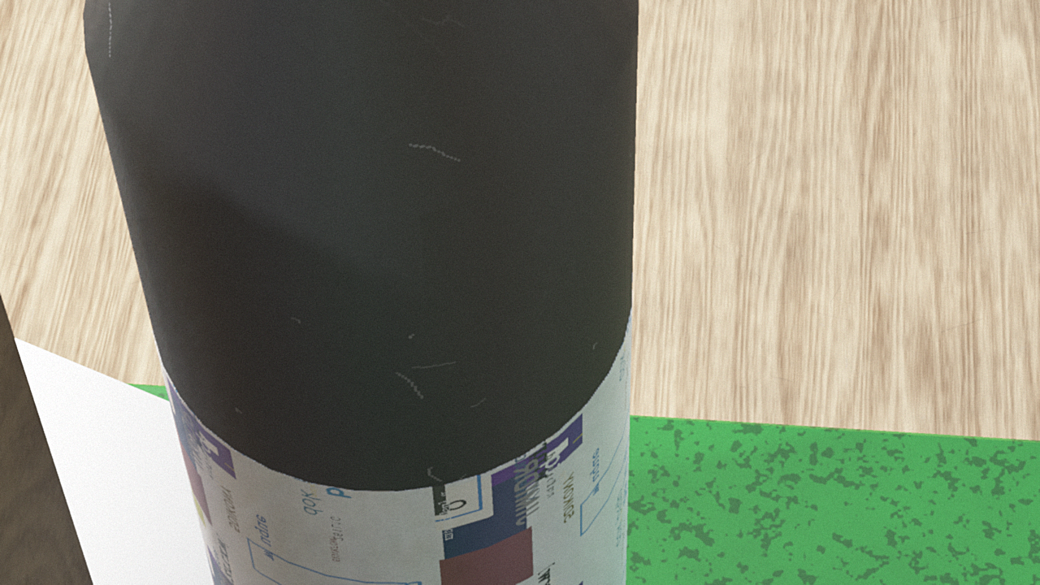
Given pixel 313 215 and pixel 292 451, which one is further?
pixel 292 451

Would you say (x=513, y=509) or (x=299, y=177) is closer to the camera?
(x=299, y=177)

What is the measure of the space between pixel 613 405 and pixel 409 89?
0.114 metres

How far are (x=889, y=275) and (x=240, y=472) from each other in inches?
46.55

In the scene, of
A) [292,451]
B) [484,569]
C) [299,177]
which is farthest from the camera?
[484,569]

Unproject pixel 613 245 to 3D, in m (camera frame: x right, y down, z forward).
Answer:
(0.015, -0.008, 0.430)

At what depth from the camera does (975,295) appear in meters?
1.595

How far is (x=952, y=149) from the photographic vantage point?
5.452 ft

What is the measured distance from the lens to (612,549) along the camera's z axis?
1.690 feet

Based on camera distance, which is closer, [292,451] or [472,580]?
[292,451]

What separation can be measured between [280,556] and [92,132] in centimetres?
124.3

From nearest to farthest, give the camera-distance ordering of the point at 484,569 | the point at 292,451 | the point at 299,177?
the point at 299,177, the point at 292,451, the point at 484,569

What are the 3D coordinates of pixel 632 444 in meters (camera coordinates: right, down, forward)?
(0.028, 0.037, 0.635)

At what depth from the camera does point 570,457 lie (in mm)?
463

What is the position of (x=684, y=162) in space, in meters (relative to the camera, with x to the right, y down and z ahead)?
(0.106, -0.084, 1.660)

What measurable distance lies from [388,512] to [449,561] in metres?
0.022

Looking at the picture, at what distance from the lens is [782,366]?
156.7 centimetres

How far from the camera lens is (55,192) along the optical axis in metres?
1.657

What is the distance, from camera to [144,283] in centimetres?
44.0

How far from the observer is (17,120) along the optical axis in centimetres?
169.2

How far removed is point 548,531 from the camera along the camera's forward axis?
47.6 cm

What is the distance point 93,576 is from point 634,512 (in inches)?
5.14

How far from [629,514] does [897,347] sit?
38.26 inches
